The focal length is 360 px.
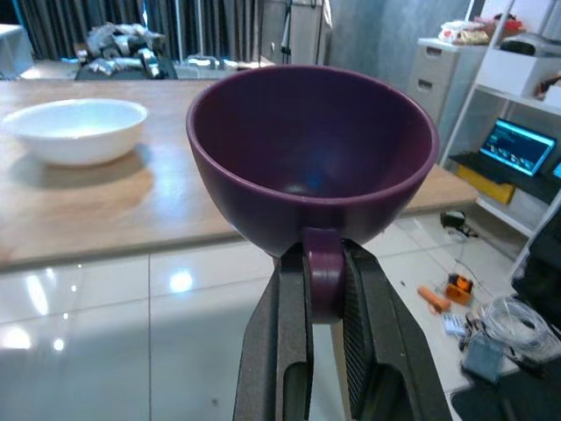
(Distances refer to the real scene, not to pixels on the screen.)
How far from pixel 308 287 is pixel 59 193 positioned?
15.71 inches

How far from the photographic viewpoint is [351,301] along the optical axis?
0.083 metres

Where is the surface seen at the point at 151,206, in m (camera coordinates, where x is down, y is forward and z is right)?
(0.003, 0.379, -0.138)

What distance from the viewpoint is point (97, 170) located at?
1.440 ft

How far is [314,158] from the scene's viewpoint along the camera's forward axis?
0.182 m

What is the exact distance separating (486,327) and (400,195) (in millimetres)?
1185

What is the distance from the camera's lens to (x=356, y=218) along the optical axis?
0.108m

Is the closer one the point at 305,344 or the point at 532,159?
the point at 305,344

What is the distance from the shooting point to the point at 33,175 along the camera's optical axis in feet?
1.379

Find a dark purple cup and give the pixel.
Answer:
(311, 153)

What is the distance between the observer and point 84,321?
3.330 feet

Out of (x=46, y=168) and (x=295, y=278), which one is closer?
(x=295, y=278)

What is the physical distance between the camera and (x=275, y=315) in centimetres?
7.2

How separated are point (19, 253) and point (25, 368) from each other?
796 millimetres

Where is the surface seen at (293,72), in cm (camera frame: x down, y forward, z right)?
(-5.9, 16.1, 0.6)

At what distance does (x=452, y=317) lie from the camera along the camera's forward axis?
1.106m

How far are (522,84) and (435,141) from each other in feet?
4.575

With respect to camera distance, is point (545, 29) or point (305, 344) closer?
point (305, 344)
